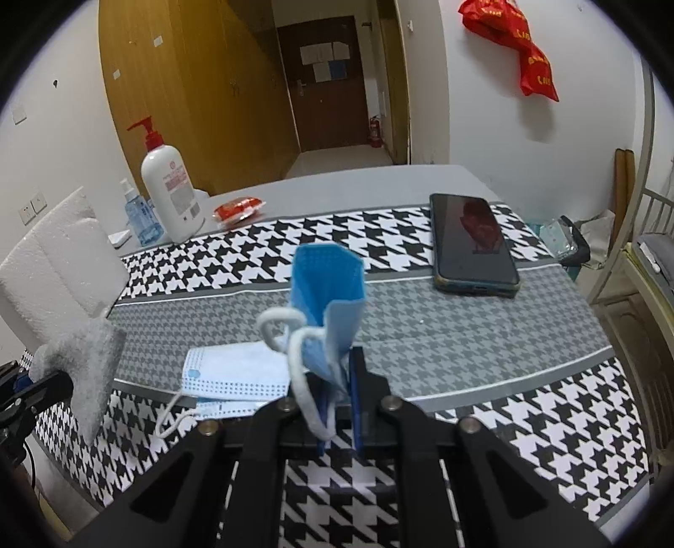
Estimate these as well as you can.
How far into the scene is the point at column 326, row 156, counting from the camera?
309.8 centimeters.
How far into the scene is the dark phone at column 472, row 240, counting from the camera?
22.0 centimeters.
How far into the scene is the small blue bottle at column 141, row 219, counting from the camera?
33.8 centimeters.
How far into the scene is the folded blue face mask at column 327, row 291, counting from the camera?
9.6 centimeters.
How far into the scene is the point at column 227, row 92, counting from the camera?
132.5 centimeters.
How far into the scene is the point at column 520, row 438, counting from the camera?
10.4 centimeters.
